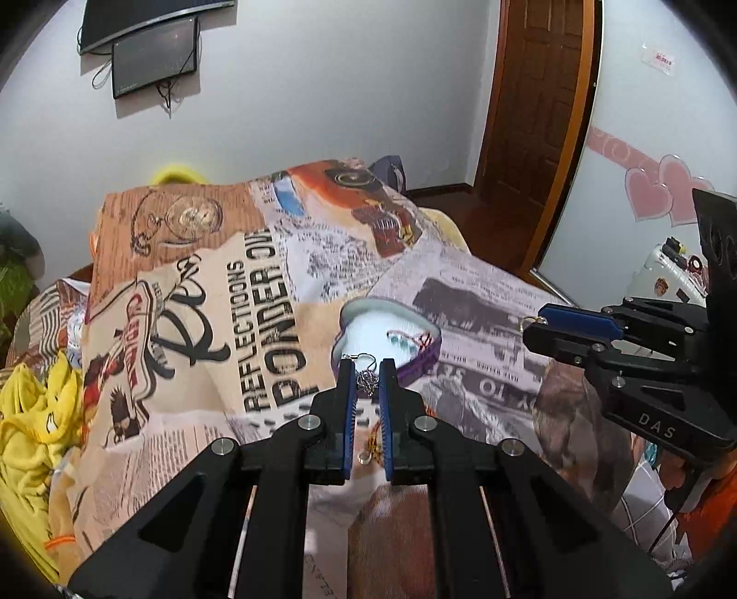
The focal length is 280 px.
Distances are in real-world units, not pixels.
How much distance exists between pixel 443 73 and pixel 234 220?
1.721m

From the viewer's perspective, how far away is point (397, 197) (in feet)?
2.206

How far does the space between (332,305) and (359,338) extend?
0.074 metres

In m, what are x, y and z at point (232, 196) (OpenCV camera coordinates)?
(-0.352, -0.260, 0.639)

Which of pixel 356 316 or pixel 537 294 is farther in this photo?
pixel 537 294

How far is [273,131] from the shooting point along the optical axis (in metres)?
1.162

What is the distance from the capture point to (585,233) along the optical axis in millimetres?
925

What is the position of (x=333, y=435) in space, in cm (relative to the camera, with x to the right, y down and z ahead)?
(-1.1, 4.1, 7.6)

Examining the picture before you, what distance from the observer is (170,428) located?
0.162 m

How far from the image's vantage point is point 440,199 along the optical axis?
6.659ft

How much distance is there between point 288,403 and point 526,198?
202.1 centimetres

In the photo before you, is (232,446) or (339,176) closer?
(232,446)

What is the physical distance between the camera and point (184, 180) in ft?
3.408

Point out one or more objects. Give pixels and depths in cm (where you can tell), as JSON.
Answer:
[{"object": "printed newspaper-pattern blanket", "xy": [258, 295], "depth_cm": 31.7}, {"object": "wooden door", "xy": [539, 115], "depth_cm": 130.9}, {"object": "purple heart-shaped tin", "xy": [417, 363], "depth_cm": 23.4}, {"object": "silver hook earring", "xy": [365, 376]}]

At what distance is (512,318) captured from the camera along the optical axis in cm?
29.8

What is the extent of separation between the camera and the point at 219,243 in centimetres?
46.1

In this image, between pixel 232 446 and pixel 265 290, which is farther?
pixel 265 290

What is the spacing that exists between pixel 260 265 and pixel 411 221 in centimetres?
30.1
